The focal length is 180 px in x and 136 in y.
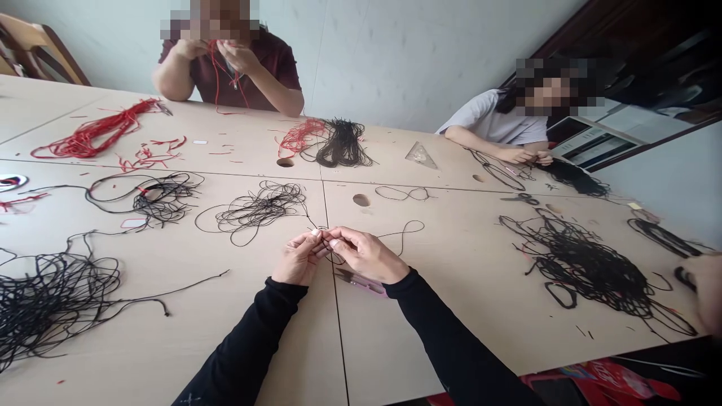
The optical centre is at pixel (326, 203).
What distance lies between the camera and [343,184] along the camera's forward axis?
0.494 m

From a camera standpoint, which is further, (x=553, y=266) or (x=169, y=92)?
(x=169, y=92)

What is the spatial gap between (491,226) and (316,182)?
509 mm

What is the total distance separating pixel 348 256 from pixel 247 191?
30.5 cm

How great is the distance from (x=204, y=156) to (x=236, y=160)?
8.1 centimetres

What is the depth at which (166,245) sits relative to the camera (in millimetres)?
305

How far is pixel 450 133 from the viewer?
34.18 inches

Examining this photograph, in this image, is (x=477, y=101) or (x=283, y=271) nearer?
(x=283, y=271)

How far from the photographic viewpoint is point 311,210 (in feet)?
1.352

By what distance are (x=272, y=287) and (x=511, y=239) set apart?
0.610m

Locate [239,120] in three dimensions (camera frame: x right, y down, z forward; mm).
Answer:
(-308, -391, 629)

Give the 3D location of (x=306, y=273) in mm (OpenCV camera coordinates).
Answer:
(-32, 146, 282)

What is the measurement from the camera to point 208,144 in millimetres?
517

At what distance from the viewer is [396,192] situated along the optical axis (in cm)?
51.6

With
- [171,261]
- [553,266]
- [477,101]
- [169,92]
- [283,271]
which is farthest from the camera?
[477,101]

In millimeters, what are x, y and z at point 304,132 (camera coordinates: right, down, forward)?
(-85, -355, 662)

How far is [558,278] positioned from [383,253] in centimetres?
51.3

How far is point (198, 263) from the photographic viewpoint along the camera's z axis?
0.294 metres

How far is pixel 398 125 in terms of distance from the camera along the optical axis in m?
1.896

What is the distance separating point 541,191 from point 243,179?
3.505ft

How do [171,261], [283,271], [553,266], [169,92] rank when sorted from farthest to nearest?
[169,92], [553,266], [171,261], [283,271]

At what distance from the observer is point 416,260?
0.371 metres

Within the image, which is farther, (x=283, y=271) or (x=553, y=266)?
(x=553, y=266)
